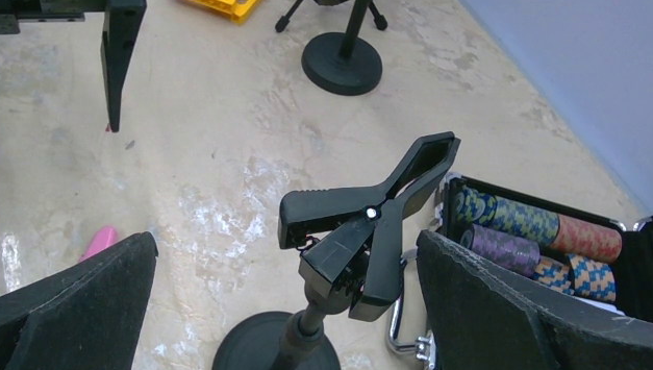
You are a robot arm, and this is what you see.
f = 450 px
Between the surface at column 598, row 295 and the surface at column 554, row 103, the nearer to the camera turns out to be the surface at column 598, row 295.
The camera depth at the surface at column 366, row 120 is 57cm.
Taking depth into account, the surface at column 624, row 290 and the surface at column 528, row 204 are 12cm apart.
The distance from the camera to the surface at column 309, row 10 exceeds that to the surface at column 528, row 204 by 16cm.
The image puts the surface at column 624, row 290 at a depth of 47cm.
